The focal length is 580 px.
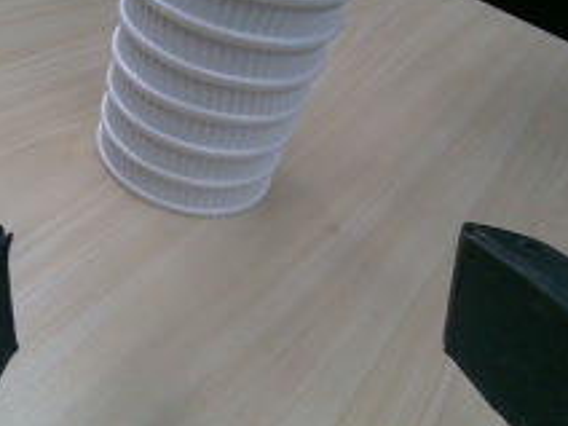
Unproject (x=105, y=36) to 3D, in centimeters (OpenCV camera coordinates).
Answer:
(-9.7, -9.7, 30.7)

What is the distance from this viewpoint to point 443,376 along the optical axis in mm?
216

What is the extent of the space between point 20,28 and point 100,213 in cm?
13.8

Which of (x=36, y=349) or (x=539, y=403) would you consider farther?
(x=36, y=349)

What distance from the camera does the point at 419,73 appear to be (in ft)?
1.31

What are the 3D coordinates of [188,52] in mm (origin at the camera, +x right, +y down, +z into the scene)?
(-31, -52, 185)

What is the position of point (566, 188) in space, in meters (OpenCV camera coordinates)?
(0.150, -0.013, 0.348)

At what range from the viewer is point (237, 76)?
0.19m

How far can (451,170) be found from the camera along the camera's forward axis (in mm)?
322

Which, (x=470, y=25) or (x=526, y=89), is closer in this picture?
(x=526, y=89)

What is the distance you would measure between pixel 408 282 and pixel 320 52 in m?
0.10

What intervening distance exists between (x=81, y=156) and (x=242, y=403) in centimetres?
12.1

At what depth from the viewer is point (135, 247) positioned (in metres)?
0.21

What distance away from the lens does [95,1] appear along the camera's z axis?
33.1cm

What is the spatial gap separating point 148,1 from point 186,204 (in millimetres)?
78

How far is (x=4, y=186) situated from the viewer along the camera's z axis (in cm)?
20.5

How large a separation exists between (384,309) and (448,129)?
0.16 meters

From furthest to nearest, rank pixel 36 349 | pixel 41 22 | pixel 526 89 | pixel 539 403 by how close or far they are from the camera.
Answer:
pixel 526 89
pixel 41 22
pixel 36 349
pixel 539 403

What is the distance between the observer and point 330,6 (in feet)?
0.62

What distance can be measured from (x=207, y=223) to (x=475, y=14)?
38.9 centimetres

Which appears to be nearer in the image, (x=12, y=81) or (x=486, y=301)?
(x=486, y=301)

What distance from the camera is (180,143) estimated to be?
205mm

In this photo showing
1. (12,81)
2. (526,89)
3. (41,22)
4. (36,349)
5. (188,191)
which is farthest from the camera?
(526,89)
